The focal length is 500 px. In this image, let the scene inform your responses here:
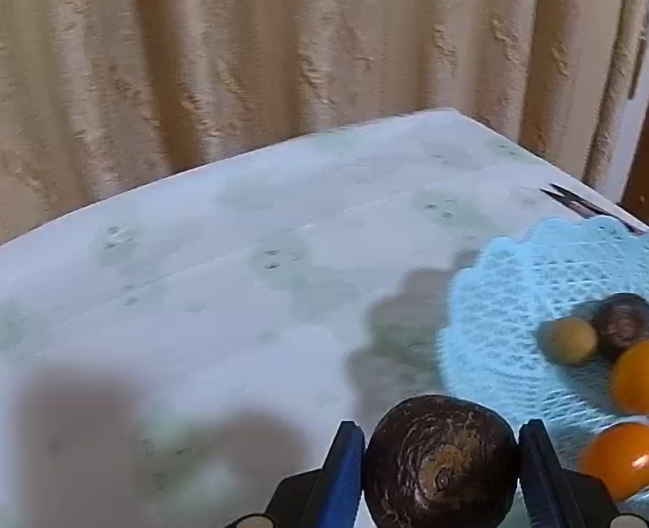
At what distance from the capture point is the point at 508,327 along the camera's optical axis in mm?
256

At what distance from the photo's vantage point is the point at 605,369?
9.55 inches

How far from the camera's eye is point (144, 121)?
657 mm

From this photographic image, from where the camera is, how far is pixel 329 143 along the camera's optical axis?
47.2 centimetres

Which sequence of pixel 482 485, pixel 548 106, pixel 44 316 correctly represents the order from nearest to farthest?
pixel 482 485, pixel 44 316, pixel 548 106

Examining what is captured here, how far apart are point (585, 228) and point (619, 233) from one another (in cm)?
2.4

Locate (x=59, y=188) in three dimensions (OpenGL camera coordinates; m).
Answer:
(-0.358, 0.104, -0.588)

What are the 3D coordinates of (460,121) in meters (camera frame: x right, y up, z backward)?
(0.144, 0.160, -0.516)

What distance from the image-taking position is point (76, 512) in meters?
0.214

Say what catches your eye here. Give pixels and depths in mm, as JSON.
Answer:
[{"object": "dark brown round fruit", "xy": [441, 485], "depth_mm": 104}, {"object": "light blue lattice basket", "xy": [608, 252], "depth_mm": 270}]

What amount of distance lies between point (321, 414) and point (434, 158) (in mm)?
288

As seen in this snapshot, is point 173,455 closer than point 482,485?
No

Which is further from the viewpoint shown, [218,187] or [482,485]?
[218,187]

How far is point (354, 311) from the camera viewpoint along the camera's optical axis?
30.5cm

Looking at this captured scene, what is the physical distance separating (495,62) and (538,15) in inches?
5.31

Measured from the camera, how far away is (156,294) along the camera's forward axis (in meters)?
0.336

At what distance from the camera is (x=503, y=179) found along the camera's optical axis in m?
0.419

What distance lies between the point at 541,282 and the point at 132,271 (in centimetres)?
28.8
